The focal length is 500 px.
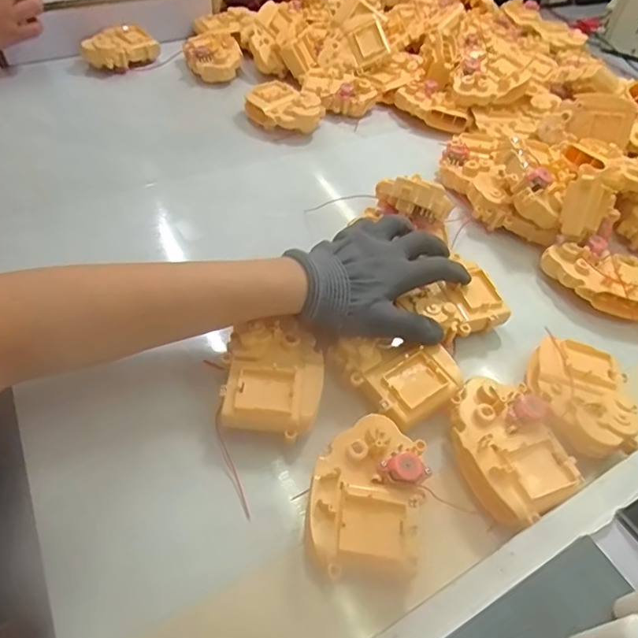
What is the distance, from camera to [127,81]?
675 millimetres

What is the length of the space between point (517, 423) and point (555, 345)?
0.09m

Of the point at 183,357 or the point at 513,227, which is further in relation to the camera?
the point at 513,227

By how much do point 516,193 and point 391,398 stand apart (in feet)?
0.86

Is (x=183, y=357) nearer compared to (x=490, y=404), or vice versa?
(x=490, y=404)

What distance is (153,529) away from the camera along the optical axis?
31.6cm

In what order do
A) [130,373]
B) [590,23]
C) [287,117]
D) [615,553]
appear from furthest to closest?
[590,23]
[287,117]
[130,373]
[615,553]

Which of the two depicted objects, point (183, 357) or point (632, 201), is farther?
point (632, 201)

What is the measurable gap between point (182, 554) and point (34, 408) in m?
0.16

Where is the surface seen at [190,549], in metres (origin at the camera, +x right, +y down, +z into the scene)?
(-0.080, 0.144, 0.311)

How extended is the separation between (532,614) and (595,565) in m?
0.04

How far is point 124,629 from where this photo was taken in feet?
0.92

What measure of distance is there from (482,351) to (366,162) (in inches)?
11.79

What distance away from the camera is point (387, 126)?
2.090ft

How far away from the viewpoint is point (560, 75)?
673 millimetres

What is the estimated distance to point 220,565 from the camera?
30.6 centimetres

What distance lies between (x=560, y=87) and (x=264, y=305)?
0.57 metres

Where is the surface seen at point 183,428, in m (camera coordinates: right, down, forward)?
(-0.098, 0.079, 0.358)

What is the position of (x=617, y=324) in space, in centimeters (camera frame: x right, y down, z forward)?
(27.4, 0.5, 45.4)

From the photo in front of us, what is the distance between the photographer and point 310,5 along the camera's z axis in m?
0.79

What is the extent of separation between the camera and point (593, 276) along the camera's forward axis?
1.467 feet

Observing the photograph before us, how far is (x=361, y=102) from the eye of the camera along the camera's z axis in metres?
0.63

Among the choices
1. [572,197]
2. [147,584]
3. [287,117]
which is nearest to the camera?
[147,584]
